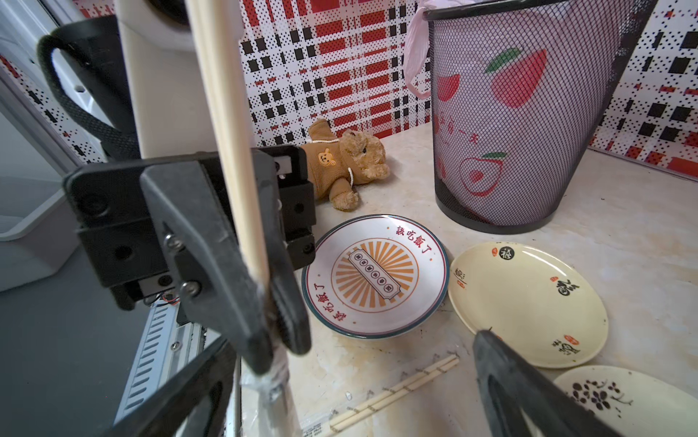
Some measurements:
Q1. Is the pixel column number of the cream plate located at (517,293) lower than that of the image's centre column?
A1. no

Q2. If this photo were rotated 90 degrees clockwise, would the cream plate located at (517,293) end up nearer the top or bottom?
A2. bottom

